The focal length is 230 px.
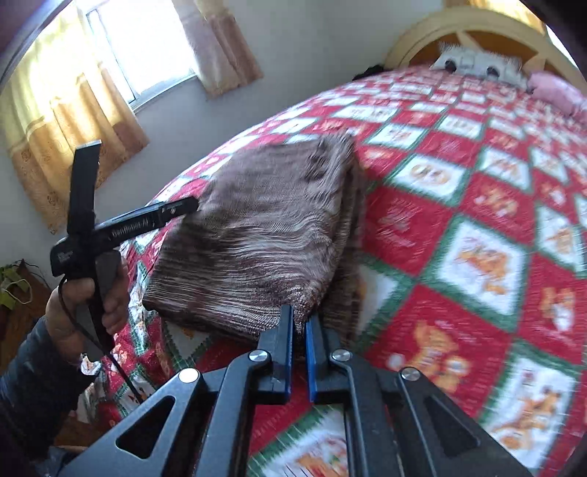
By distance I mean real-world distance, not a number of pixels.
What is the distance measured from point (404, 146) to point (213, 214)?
27.6 centimetres

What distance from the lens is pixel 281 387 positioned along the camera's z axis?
0.07 m

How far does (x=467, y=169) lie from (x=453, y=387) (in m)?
0.25

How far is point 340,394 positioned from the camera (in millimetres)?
66

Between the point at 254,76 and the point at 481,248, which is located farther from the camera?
the point at 254,76

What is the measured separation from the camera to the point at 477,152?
0.729ft

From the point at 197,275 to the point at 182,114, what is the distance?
1.29 m

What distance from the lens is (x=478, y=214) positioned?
16.3 centimetres

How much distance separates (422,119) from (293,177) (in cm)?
32.1

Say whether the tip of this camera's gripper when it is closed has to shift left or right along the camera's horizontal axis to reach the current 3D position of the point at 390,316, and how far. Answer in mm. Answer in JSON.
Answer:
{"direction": "right", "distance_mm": 62}

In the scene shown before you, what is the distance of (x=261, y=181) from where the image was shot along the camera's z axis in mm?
221

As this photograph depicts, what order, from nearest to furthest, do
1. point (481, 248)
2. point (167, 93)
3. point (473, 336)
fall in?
1. point (473, 336)
2. point (481, 248)
3. point (167, 93)

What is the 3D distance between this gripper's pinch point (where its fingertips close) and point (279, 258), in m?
0.04

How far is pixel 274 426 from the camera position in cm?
11.1

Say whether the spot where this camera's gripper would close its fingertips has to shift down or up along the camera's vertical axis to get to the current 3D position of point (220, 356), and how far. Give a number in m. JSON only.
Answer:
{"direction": "down", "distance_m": 0.044}

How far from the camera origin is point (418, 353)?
115mm

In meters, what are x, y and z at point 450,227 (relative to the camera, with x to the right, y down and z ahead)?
(0.137, -0.023, 0.166)

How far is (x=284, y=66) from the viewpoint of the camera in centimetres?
120.1

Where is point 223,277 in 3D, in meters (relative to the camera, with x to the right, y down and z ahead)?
(-0.054, 0.019, 0.163)

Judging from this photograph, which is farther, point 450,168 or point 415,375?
point 450,168

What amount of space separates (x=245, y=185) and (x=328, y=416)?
0.21 meters

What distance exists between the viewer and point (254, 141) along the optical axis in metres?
0.45

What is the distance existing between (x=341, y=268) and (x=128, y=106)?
1297 millimetres

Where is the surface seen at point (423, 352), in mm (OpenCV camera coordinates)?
(79, 62, 114)

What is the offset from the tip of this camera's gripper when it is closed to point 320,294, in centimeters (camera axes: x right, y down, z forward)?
(1.3, -1.3, -0.3)

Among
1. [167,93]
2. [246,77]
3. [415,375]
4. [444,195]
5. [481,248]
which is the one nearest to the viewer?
[415,375]

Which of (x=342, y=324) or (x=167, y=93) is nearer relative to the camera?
(x=342, y=324)
